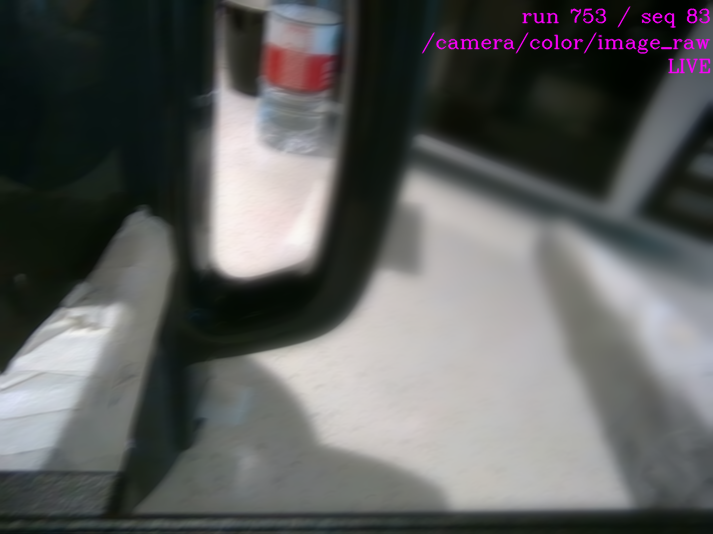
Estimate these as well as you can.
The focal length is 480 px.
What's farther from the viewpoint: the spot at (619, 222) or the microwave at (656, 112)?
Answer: The spot at (619, 222).
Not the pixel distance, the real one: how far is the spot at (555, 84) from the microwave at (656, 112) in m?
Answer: About 0.070 m.
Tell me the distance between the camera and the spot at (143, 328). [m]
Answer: About 0.091 m.
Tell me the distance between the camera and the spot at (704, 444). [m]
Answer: About 0.073 m.
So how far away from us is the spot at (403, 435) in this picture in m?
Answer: About 0.237 m.
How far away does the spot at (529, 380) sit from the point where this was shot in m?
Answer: About 0.285 m.
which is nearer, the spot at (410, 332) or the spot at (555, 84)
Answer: The spot at (410, 332).
